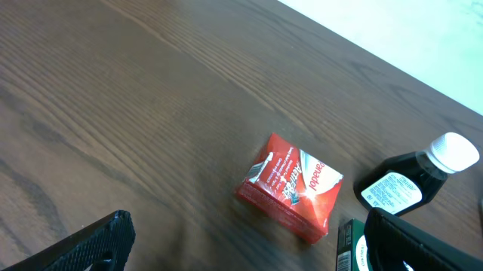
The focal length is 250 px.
Operator: Looking down the gripper's axis, how far ahead of the tips is the green box at pixel (352, 257)?
Robot: The green box at pixel (352, 257): 68 mm.
Operator: What is the projected distance from the fingertips to the white cap along the approach direction?
Robot: The white cap: 99 mm.
Operator: What is the forward (approach-axis) distance from the jaw tips to the bottle?
Robot: About 115 mm.
Operator: How far apart are the fingertips and the red box at pixel (290, 185)?
Robot: 132 mm in a straight line.
Operator: In the tool frame, what's the up-or-down component of the offset to the green box at pixel (352, 257) from the tool axis?
Robot: 109 mm down in the tool frame.
Operator: Tell me whether the green box at pixel (352, 257) is left or right of the end effector.
Robot: From what I can see, right.
Operator: Could you tell me how far to the left or right the bottle is from the fingers?
Robot: It's 151 mm to the right.
